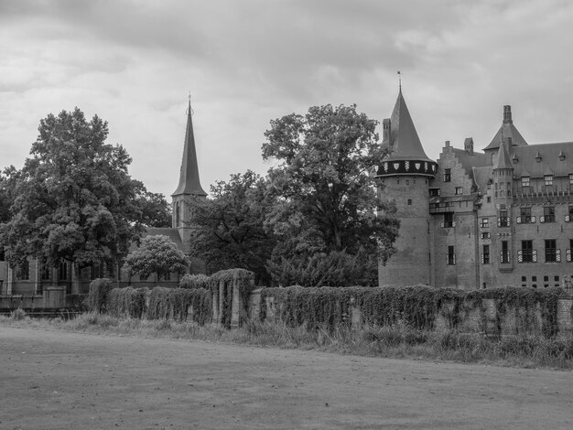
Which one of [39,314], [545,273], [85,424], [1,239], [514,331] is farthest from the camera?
[545,273]

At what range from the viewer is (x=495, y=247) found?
7069cm

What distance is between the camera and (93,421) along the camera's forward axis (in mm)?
10055

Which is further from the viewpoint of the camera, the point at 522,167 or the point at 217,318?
the point at 522,167

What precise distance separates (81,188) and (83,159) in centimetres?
206

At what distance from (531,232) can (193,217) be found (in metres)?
29.7

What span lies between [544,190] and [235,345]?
5114 centimetres

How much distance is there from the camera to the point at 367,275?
44781 millimetres

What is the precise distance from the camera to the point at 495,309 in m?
23.5

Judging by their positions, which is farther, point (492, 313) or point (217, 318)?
point (217, 318)

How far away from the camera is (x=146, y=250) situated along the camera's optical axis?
2835 inches

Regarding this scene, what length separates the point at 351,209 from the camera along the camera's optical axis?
47281mm

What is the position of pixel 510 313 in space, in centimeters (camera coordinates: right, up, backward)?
(649, -285, -2333)

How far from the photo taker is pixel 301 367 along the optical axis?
17219 mm

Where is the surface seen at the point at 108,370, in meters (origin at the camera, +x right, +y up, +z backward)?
(-3.46, -3.01, -15.63)

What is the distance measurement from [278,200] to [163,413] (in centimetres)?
3799

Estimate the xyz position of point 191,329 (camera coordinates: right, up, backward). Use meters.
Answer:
(-3.46, -4.19, -29.34)

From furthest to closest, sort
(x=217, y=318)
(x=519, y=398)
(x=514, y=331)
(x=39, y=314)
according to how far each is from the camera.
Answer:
(x=39, y=314) > (x=217, y=318) > (x=514, y=331) > (x=519, y=398)

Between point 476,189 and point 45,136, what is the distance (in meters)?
38.1

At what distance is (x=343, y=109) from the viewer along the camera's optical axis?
4819cm

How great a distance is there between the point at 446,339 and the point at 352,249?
26.0 metres

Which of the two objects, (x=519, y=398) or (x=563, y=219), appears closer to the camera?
(x=519, y=398)

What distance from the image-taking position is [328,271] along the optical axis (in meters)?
40.4
